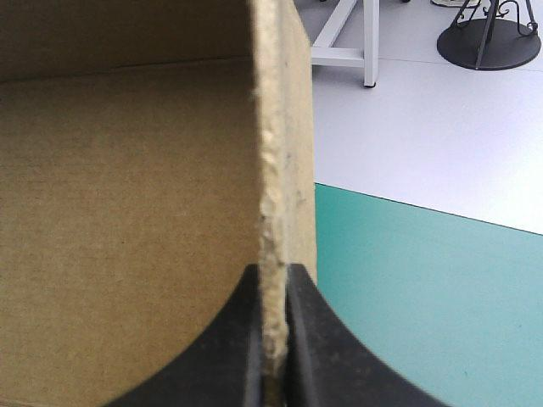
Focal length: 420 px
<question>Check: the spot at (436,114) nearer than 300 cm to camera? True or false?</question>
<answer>True</answer>
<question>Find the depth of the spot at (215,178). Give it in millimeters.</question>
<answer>The spot at (215,178) is at a depth of 226 mm.</answer>
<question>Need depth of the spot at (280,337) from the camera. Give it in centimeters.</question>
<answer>The depth of the spot at (280,337) is 9.5 cm.</answer>
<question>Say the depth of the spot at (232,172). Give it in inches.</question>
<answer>The z-distance from the camera to the spot at (232,172) is 8.8 in.</answer>
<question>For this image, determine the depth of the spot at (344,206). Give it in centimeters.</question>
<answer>In this image, the depth of the spot at (344,206) is roughly 66.1 cm.</answer>
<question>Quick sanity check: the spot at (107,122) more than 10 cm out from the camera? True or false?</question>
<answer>True</answer>
